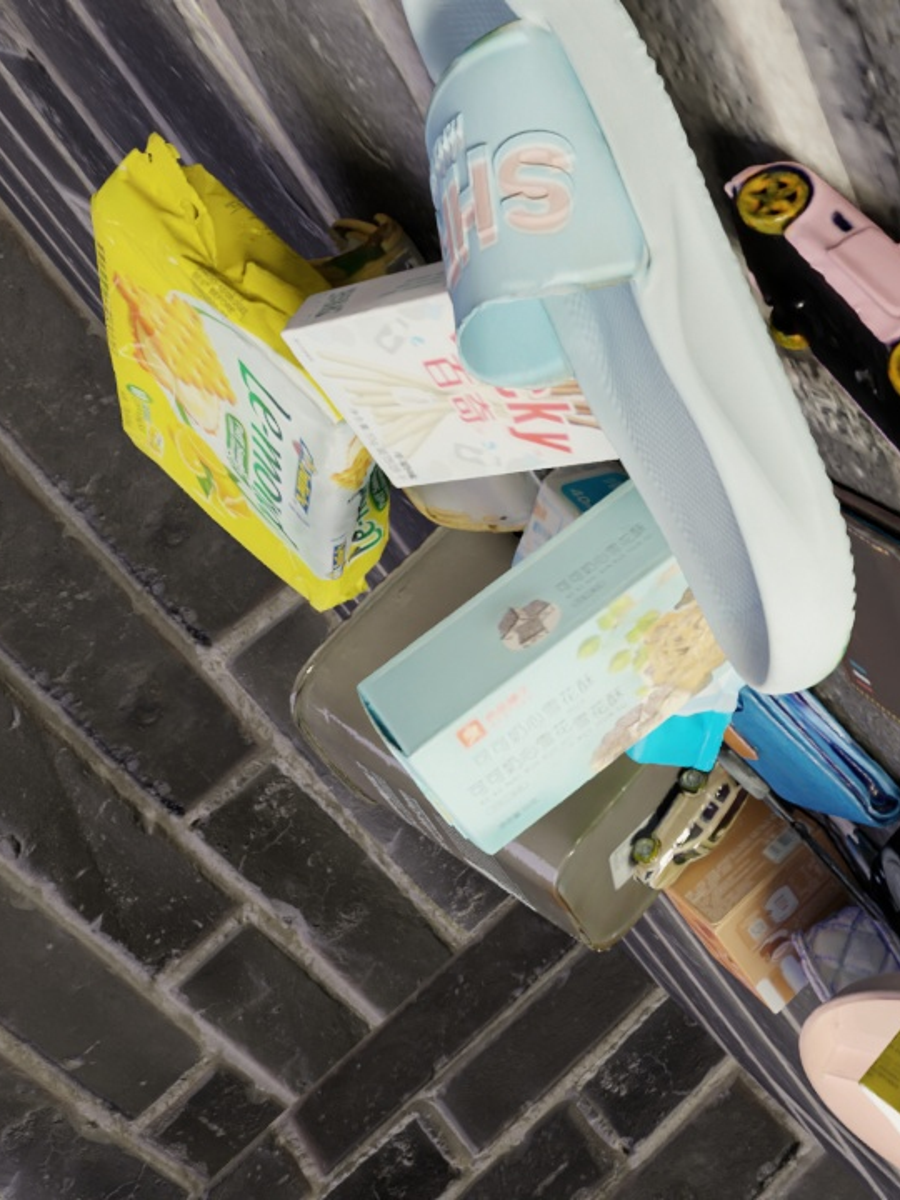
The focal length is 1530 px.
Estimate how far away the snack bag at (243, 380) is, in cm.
74.9
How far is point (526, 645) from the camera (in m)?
0.574
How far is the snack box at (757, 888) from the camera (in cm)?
97.0
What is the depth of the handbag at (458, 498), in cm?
73.7
